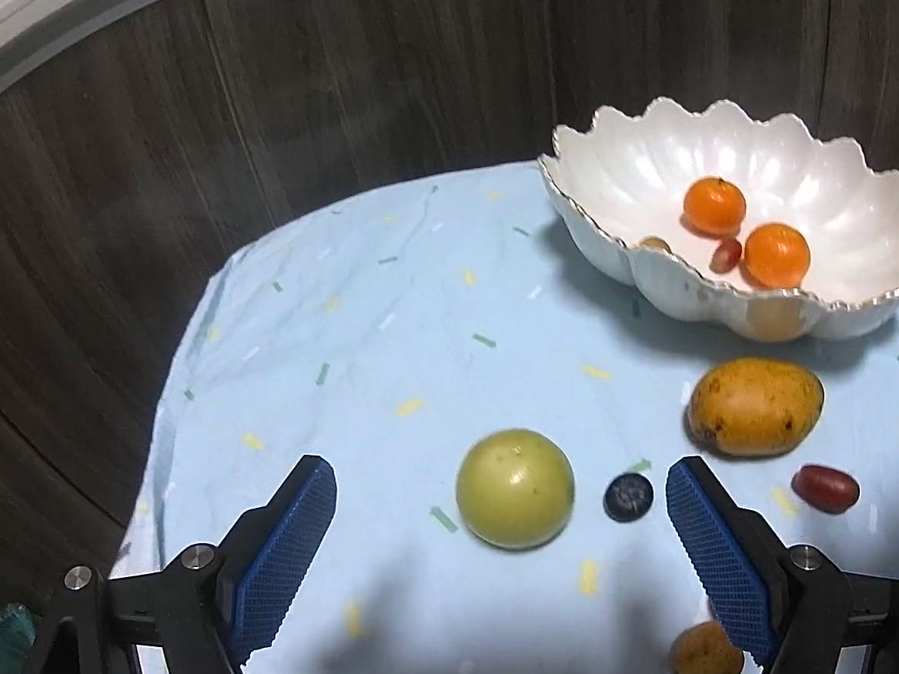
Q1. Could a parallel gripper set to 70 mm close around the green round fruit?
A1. Yes.

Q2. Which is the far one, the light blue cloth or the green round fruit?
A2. The light blue cloth.

